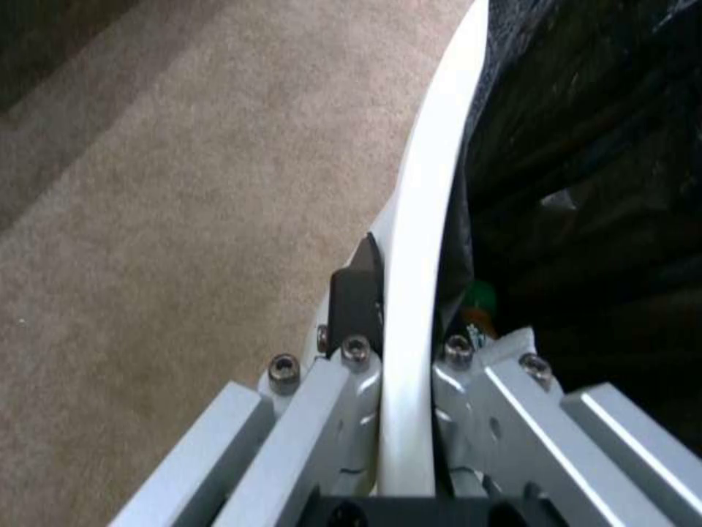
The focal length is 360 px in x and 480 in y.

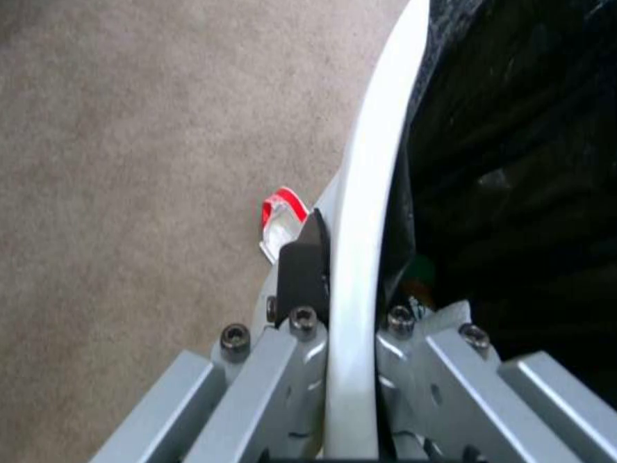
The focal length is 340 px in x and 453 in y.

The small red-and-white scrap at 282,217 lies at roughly 56 centimetres from the camera.
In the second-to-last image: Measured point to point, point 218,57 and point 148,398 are 44 centimetres apart.
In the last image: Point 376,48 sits 96 centimetres from the camera.
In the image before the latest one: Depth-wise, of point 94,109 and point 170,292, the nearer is point 170,292.
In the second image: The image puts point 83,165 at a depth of 51 centimetres.
